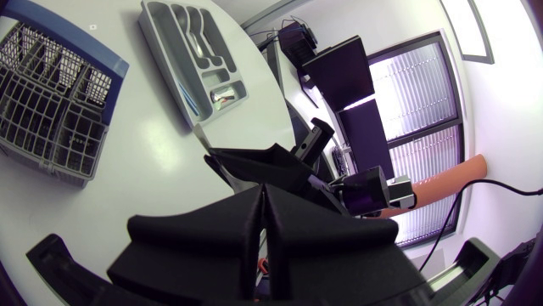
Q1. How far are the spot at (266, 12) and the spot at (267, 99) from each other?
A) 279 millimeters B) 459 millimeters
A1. B

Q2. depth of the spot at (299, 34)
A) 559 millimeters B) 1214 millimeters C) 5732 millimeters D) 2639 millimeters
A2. B

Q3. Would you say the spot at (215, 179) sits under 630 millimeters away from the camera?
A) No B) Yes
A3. B

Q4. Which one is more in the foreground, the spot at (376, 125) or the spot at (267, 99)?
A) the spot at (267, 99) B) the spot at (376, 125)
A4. A

